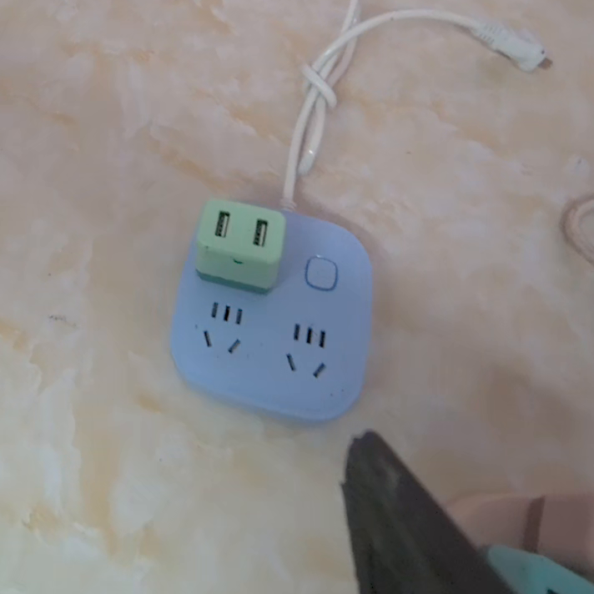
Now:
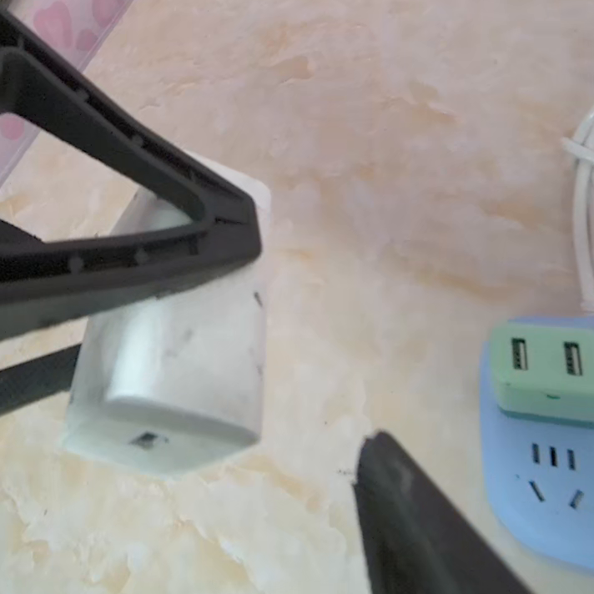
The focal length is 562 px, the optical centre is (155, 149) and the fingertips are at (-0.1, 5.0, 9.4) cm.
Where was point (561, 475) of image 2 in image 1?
[228, 327]
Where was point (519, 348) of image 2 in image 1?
[223, 220]
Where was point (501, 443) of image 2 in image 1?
[191, 301]
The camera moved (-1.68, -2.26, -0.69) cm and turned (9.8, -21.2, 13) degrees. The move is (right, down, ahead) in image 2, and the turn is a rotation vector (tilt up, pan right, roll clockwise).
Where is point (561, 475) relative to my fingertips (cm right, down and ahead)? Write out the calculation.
Match in image 1: (228, 327)
Lens distortion: small, but non-square pixels can throw off triangulation
Depth by eye ≈ 24.0 cm
Right of the camera ≈ 17.4 cm
Down from the camera ≈ 13.0 cm
From the fingertips = (right, down, depth) - fingertips = (17.4, 13.0, 24.0) - (-0.1, 5.0, 9.4) = (17.5, 8.0, 14.6) cm
Between the fingers? no
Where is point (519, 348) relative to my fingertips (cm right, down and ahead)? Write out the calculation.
Match in image 1: (223, 220)
Lens distortion: small, but non-square pixels can throw off triangulation
Depth by eye ≈ 23.5 cm
Right of the camera ≈ 15.2 cm
Down from the camera ≈ 7.8 cm
From the fingertips = (right, down, depth) - fingertips = (15.2, 7.8, 23.5) - (-0.1, 5.0, 9.4) = (15.3, 2.8, 14.1) cm
Between the fingers? no
